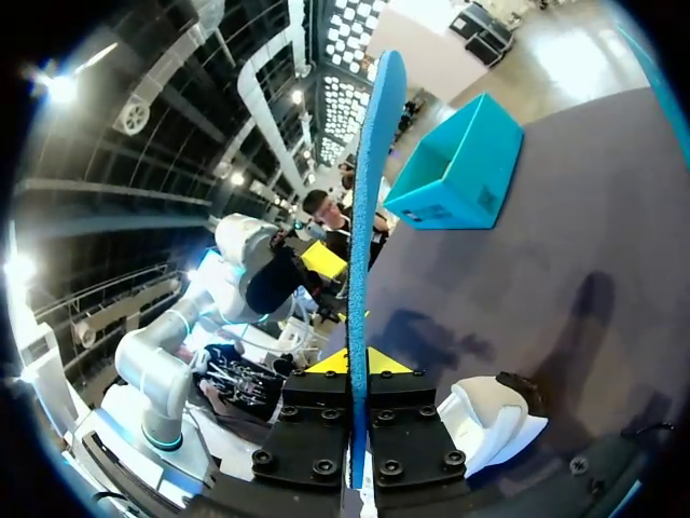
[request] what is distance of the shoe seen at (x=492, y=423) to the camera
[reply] approximately 12.4 centimetres
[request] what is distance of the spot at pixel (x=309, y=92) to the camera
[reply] approximately 612.7 centimetres
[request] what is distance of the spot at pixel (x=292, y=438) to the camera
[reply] approximately 5.4 centimetres
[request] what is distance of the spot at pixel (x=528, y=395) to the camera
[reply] approximately 15.5 centimetres
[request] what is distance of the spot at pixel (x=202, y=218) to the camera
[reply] approximately 566.3 centimetres
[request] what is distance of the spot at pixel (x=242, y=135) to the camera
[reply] approximately 527.3 centimetres
